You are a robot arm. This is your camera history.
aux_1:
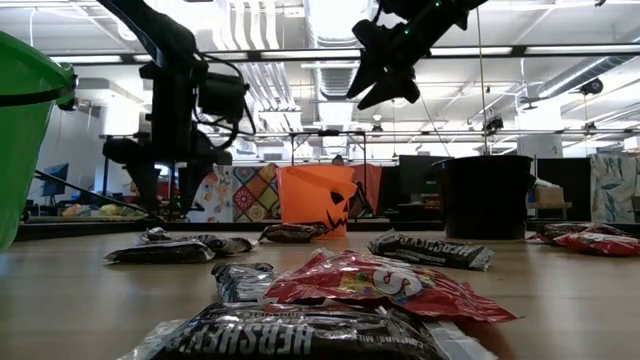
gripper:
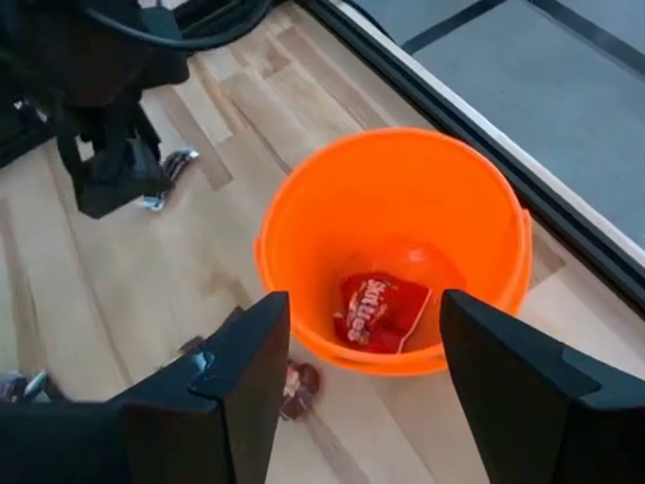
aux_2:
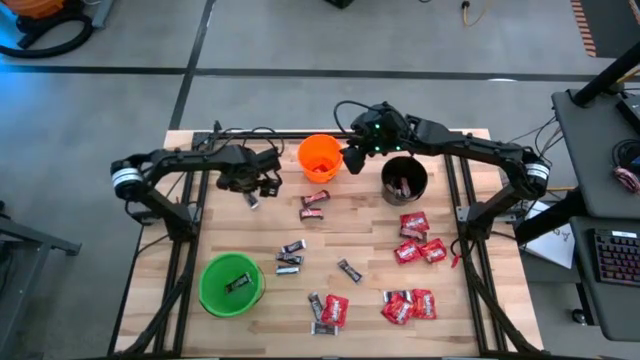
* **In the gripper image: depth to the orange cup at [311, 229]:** 299 millimetres.
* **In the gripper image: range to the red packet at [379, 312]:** 320 millimetres.
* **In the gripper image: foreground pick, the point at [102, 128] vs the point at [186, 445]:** The point at [186, 445].
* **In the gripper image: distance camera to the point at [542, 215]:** 341 millimetres.
